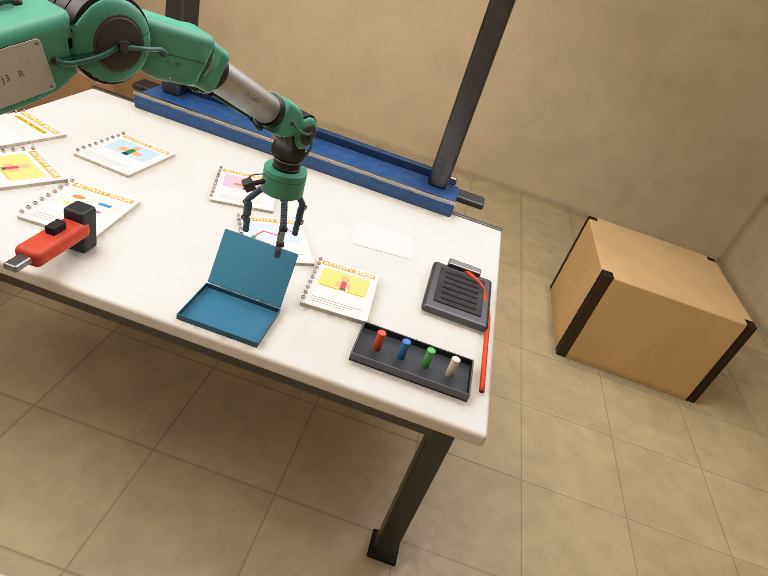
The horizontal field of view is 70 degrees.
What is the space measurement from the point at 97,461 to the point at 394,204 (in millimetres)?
1434

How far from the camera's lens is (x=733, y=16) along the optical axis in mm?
3943

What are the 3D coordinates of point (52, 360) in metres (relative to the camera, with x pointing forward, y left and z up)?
(2.107, 1.267, -0.277)

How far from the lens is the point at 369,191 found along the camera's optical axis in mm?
2329

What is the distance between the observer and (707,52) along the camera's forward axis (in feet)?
13.412

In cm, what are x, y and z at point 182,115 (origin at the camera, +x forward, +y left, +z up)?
(234.0, 85.6, 73.2)

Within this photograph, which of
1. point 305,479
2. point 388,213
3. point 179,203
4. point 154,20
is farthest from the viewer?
point 388,213

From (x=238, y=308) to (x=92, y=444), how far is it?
2.796 feet

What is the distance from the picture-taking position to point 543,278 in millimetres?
3731

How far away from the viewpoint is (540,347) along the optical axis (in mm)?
3060

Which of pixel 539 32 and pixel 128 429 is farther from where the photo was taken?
pixel 539 32

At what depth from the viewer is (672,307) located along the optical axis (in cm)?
275.7

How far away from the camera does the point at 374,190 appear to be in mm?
2334

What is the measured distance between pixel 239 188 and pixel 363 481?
1173 mm

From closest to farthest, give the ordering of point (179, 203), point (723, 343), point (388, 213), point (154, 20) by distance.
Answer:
point (154, 20)
point (179, 203)
point (388, 213)
point (723, 343)

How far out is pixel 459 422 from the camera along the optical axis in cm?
137.8

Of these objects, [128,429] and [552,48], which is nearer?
[128,429]

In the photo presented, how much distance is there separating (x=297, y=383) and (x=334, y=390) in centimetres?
15.2

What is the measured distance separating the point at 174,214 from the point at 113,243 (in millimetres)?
253

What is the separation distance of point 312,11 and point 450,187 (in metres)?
2.888

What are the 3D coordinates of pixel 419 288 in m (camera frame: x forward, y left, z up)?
(1.825, -0.118, -0.002)

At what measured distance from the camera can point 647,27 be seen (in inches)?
160.86

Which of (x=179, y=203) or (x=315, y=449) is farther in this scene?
(x=315, y=449)
